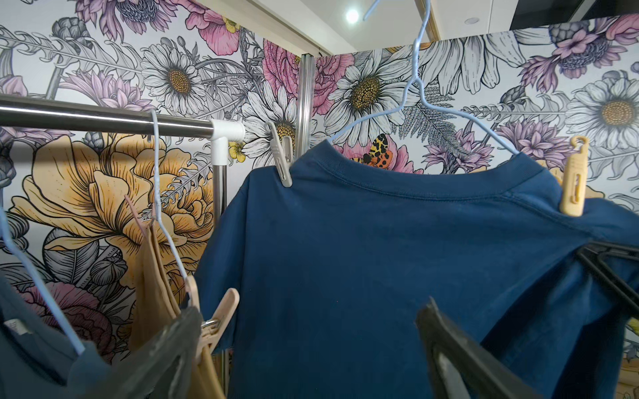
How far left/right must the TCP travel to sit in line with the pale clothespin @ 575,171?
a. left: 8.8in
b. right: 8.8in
b.
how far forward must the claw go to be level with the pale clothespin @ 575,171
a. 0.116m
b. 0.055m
a.
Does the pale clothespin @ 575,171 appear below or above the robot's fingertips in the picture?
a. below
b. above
b.
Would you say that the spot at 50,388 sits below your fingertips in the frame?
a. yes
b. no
a.
